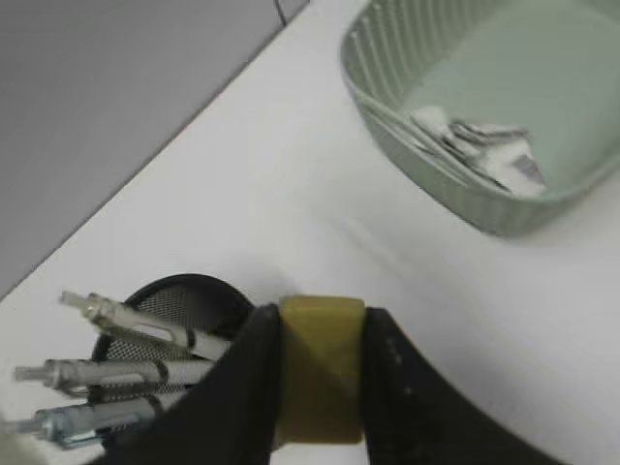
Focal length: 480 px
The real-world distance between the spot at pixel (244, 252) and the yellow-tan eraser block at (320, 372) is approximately 22.1 cm.
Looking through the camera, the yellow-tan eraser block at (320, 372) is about 10.8 cm away.
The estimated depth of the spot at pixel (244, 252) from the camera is 32.4 cm.
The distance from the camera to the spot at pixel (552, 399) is 25.6 cm.
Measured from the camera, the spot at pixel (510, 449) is 6.4 cm away.
